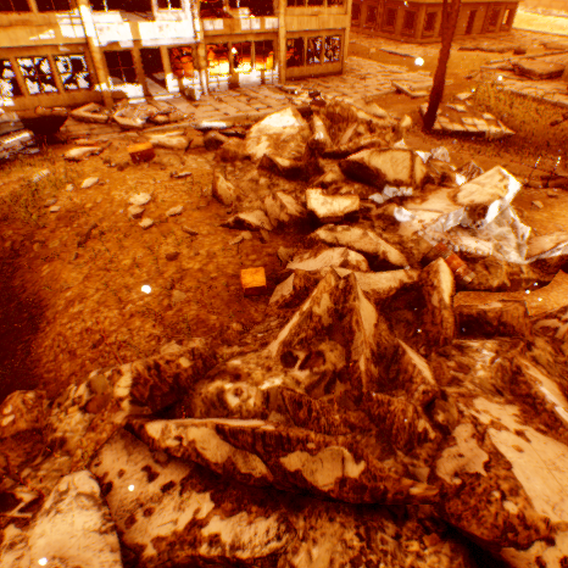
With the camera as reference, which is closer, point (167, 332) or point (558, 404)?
point (558, 404)

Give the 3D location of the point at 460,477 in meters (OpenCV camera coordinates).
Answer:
(1.54, 1.68, 3.30)

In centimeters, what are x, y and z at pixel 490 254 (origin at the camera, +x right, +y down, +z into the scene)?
(406, -58, 737)

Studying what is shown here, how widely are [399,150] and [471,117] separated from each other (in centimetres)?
1125

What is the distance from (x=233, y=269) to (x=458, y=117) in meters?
15.3

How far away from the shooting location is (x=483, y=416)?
3.87 meters

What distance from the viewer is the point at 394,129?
12964mm

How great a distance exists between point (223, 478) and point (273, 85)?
2395 centimetres

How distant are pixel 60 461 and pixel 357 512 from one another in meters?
3.89

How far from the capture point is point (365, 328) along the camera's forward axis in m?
5.10

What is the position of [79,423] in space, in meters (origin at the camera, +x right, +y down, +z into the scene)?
(-2.73, 1.89, 5.49)

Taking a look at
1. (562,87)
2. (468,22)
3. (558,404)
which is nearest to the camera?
(558,404)

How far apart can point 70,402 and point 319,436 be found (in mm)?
4280

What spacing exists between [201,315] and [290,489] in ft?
11.6

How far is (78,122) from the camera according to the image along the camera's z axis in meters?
17.5

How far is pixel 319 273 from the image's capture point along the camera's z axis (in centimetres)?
585

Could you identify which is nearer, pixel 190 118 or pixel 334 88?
pixel 190 118

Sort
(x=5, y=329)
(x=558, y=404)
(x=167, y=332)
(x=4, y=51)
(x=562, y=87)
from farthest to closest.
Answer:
(x=562, y=87) → (x=4, y=51) → (x=5, y=329) → (x=167, y=332) → (x=558, y=404)

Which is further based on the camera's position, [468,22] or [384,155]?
[468,22]

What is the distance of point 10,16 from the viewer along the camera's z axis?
639 inches

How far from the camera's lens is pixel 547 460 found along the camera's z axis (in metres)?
3.46

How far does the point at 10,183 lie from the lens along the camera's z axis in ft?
38.8

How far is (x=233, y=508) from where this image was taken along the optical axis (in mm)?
3480
